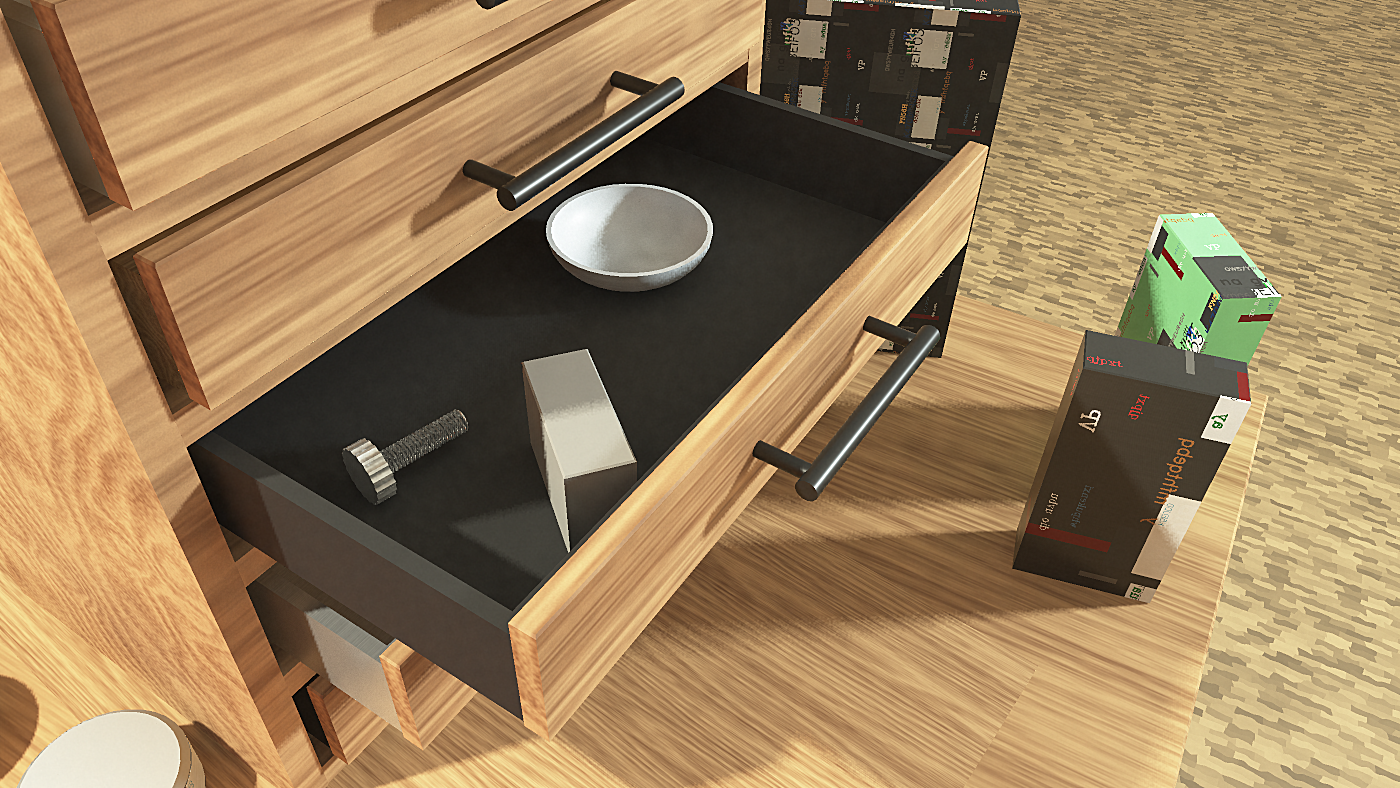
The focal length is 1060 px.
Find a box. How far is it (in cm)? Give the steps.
Position in the image: (1128, 463)
Opposite edges: (1049, 438), (1205, 491)
Span in the image = √((1205 - 1049)² + (491 - 438)²) = 165 px
Physical span ≈ 9.3 cm
Depth = focal length · physical span / span in the image = 1060 · 9.3 / 165 = 59.7 cm
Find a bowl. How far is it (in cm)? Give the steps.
Position in the image: (629, 236)
Opposite edges: (547, 238), (711, 238)
Span in the image = 711 - 547 = 164 px
Physical span ≈ 9.3 cm
Depth = focal length · physical span / span in the image = 1060 · 9.3 / 164 = 60.1 cm
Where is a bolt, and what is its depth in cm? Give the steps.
Position in the image: (392, 459)
Opposite edges: (353, 480), (464, 417)
Span in the image = √((464 - 353)² + (480 - 417)²) = 128 px
Physical span ≈ 5.7 cm
Depth = focal length · physical span / span in the image = 1060 · 5.7 / 128 = 47.2 cm
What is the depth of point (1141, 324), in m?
0.728
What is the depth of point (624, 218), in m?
0.636
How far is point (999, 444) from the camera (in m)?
0.791
